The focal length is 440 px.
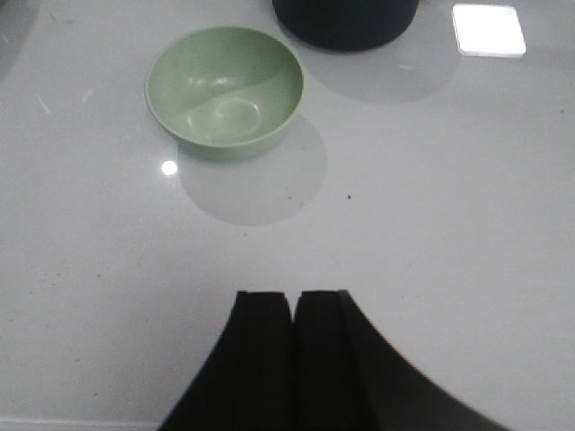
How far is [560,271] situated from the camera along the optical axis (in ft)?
1.208

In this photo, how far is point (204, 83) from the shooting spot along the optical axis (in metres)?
0.444

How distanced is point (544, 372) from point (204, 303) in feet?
0.858

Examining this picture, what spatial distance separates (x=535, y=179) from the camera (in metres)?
0.409

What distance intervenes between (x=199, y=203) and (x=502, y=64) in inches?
13.77

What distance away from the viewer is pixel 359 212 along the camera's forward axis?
15.30 inches

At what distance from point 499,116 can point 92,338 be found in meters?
0.417

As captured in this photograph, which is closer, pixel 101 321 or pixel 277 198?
pixel 101 321

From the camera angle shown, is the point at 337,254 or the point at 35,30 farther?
the point at 35,30

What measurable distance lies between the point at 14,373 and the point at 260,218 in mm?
216

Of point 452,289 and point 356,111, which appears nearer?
point 452,289

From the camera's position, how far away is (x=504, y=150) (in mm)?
422

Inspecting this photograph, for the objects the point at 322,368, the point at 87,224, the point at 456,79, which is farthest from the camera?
the point at 456,79

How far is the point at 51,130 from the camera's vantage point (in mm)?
419

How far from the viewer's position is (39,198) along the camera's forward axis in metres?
0.387

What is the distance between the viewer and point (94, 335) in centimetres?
33.7

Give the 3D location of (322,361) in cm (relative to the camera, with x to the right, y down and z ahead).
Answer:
(0.7, 3.1, 8.8)

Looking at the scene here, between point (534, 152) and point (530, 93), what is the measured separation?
7.3cm

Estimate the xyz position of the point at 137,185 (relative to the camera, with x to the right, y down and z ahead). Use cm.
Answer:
(-13.2, -1.8, 39.6)

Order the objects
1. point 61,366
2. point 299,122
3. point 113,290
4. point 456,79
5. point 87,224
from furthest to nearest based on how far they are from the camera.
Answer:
point 456,79 > point 299,122 > point 87,224 > point 113,290 > point 61,366

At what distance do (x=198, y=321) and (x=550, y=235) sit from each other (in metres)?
0.304

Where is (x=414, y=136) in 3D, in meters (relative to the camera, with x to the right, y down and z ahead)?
(0.125, -0.067, 0.428)

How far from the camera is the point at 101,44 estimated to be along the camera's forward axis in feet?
1.548
